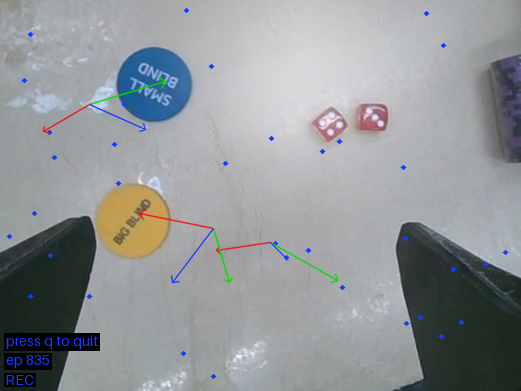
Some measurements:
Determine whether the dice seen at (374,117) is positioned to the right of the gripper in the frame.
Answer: yes
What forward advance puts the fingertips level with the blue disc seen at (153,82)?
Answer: roughly 17.7 centimetres
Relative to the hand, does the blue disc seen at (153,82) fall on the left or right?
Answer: left
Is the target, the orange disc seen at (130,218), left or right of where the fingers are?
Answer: left
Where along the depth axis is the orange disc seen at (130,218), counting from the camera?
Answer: roughly 34.1 centimetres
